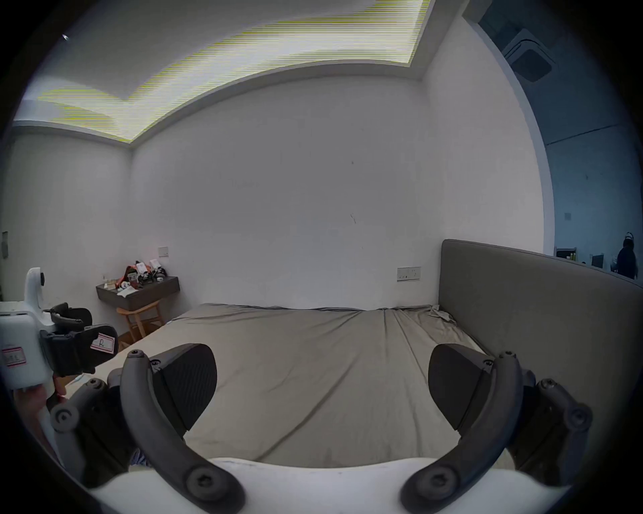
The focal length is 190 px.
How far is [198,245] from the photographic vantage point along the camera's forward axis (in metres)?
1.40

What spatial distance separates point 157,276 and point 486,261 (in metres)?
2.41

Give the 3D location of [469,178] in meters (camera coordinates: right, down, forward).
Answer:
(0.859, -0.461, 0.826)

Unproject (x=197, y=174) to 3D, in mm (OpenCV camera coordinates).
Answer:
(-1056, -713, 1308)

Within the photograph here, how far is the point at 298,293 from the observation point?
4.517ft

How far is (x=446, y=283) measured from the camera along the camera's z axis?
3.645ft

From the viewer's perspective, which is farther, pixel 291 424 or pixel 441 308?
pixel 441 308

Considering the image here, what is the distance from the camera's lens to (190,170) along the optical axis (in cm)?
130.9

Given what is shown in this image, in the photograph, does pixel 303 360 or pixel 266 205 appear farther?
pixel 266 205

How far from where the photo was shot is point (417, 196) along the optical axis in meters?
1.18

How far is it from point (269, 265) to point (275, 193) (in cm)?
51.8

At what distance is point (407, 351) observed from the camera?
786mm

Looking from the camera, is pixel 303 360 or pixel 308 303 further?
pixel 308 303

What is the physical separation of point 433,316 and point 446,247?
18.50 inches

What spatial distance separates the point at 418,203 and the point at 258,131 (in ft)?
4.28

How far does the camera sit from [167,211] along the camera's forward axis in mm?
1391

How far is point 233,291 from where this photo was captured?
4.707 ft

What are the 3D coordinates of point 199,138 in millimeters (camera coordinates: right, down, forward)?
(-1087, -1060, 1255)

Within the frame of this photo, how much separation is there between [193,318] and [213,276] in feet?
1.33

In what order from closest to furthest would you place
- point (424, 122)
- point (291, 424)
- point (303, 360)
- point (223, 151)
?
point (291, 424)
point (303, 360)
point (424, 122)
point (223, 151)

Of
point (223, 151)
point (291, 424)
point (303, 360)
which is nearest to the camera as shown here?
point (291, 424)

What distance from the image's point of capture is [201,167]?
1296 mm

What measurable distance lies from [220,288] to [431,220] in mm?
1724
